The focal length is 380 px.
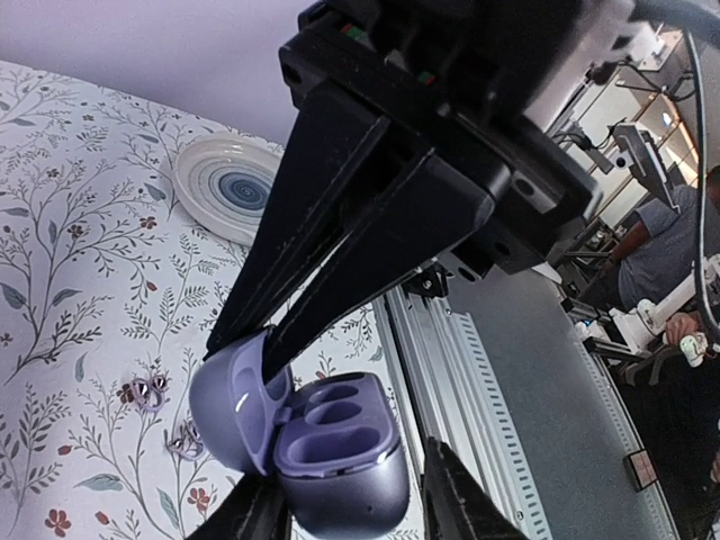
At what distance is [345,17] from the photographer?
0.297 ft

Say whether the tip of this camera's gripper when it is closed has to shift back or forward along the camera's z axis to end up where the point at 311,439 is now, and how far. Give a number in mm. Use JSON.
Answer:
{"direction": "back", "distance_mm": 17}

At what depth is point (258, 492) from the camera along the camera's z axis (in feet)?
0.226

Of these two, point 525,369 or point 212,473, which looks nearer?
point 212,473

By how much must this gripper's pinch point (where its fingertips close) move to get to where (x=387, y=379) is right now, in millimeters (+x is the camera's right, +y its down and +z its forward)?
(30, 62, 277)

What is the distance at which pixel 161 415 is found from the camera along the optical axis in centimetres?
23.1

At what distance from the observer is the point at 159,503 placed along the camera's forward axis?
0.619 ft

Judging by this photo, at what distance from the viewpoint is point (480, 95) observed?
84mm

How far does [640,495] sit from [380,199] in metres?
0.725

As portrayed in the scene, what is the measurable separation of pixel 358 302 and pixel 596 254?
3.554m

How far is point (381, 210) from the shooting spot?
0.089 metres

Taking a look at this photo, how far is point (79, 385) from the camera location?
0.209 m

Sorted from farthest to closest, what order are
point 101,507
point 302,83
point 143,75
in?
point 143,75 > point 101,507 > point 302,83

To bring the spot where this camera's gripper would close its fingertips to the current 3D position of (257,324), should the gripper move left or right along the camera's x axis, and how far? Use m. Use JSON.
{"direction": "left", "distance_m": 0.028}

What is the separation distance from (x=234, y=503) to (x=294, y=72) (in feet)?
0.356

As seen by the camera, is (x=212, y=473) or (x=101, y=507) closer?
(x=101, y=507)

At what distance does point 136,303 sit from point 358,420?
10.52 inches

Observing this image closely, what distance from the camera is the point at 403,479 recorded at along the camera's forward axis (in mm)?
68

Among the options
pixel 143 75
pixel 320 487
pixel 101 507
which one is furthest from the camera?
pixel 143 75

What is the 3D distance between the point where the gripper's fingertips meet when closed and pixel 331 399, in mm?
19

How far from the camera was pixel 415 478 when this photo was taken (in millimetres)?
304

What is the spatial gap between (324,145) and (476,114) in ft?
0.126

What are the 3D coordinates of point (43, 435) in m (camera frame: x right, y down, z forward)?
(-0.200, 0.109, 0.171)

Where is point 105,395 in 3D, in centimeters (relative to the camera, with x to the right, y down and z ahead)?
(-17.4, 9.0, 21.6)

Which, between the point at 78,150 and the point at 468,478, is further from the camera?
the point at 78,150

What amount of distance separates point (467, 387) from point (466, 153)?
39.1 centimetres

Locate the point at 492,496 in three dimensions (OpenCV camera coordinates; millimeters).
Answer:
(137, 234, 323)
